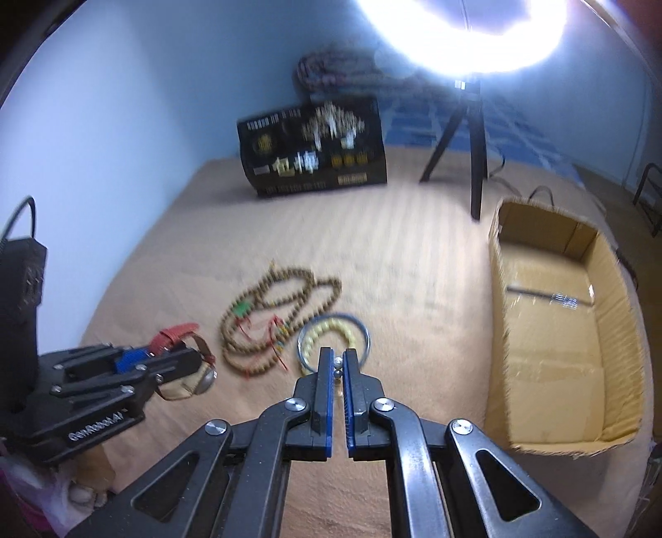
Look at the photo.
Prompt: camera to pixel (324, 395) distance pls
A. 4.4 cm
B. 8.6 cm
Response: B

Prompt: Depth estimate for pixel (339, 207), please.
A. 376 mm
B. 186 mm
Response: A

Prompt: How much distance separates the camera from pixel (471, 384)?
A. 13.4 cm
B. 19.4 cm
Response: B

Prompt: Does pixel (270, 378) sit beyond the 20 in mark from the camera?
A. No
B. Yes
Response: A

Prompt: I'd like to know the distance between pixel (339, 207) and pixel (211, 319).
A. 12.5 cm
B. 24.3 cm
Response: B

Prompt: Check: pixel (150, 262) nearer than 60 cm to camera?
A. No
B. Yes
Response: B

